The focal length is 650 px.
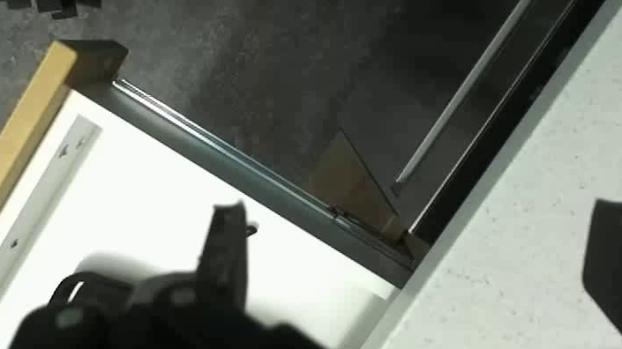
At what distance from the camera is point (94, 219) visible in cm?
55.8

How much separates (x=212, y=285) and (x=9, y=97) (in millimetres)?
1263

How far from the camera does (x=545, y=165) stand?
409 mm

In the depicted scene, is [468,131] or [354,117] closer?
[468,131]

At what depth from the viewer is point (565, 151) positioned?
408mm

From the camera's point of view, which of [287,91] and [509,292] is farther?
[287,91]

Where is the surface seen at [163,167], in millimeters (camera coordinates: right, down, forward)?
(-127, -7, 552)

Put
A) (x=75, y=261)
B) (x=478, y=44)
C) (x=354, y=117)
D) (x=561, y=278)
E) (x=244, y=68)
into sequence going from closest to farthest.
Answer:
(x=561, y=278) < (x=75, y=261) < (x=478, y=44) < (x=354, y=117) < (x=244, y=68)

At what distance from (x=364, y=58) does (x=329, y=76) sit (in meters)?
0.077

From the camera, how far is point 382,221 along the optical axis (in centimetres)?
62.9

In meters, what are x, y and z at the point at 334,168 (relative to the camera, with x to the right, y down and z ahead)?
(0.037, -0.009, 1.019)

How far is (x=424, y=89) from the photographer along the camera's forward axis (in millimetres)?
705

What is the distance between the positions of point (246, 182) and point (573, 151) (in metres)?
0.245

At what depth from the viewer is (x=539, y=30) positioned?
0.490 meters

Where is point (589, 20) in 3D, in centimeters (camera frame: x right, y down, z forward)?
(19.4, -10.8, 45.4)

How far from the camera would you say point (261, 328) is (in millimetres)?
101

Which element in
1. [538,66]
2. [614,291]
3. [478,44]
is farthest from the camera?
[478,44]

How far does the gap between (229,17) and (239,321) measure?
1177mm

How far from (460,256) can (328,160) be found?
2.204ft

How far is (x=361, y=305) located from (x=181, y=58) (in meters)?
0.787

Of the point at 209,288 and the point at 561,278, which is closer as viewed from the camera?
the point at 209,288

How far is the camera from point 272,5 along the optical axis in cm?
122.9

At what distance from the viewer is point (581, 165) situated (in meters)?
0.409
